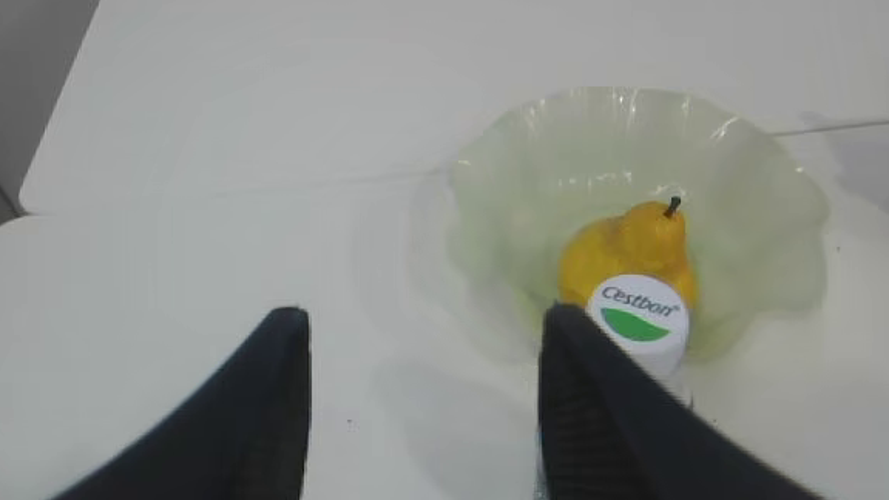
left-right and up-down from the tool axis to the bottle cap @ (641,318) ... Right by 7.2 centimetres, then down by 6.4 centimetres
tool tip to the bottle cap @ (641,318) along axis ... 11.2 centimetres
